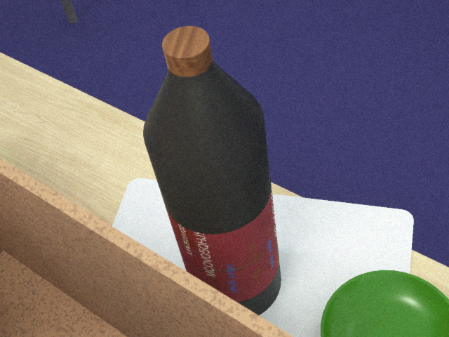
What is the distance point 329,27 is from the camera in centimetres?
185.4

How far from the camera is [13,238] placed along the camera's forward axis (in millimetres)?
640

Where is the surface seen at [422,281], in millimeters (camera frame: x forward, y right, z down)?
(620, 182, 104)

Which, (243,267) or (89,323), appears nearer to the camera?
(243,267)

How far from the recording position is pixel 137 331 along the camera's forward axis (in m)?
0.599

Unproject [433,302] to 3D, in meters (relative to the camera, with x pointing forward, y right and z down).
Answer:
(0.615, 0.190, 0.122)

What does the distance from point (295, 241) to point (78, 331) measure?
23.1 centimetres

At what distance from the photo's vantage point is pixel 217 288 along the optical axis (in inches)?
23.28

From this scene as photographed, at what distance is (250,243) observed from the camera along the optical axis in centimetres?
54.5

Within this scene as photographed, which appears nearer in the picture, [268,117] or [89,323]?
[89,323]

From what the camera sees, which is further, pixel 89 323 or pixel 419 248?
pixel 419 248

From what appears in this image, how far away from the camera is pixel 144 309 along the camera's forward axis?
20.60 inches

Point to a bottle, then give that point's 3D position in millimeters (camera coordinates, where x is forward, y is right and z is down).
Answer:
[215,173], at (461, -6, 3)

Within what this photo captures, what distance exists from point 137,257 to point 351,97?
1323 mm

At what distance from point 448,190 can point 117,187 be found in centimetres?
94.8

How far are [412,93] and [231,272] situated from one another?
4.025 ft

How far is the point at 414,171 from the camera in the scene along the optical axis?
1.527 m

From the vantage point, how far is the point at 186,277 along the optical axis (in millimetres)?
426
